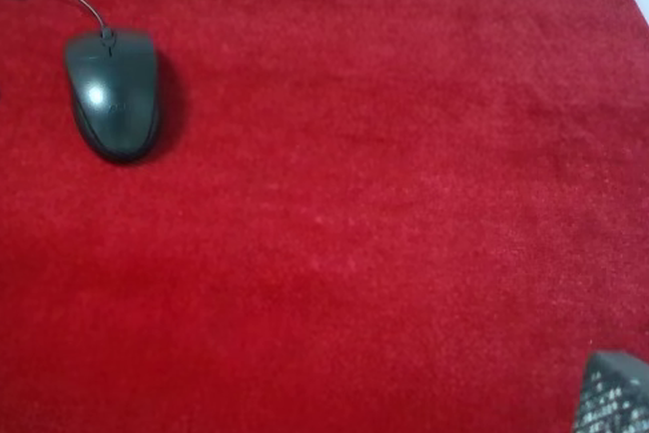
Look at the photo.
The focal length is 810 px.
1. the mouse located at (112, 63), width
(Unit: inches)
1.9 in
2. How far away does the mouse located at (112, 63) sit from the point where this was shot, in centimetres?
48.6 cm
